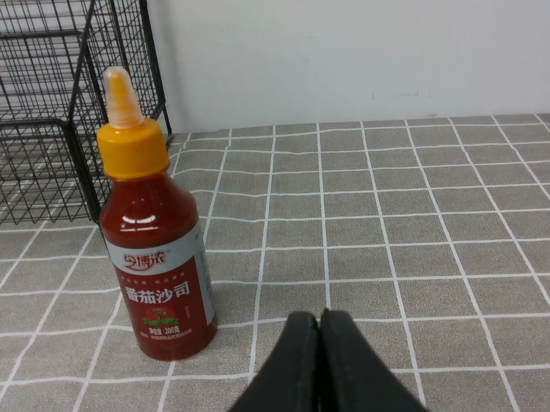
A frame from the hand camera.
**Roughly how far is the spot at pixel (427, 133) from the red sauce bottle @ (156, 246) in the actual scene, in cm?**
37.3

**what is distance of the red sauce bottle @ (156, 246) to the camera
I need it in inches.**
11.1

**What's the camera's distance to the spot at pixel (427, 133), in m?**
0.558

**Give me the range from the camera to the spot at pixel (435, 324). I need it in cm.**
33.7

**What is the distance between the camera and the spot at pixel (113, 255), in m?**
0.290

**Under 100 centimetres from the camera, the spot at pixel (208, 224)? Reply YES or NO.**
YES

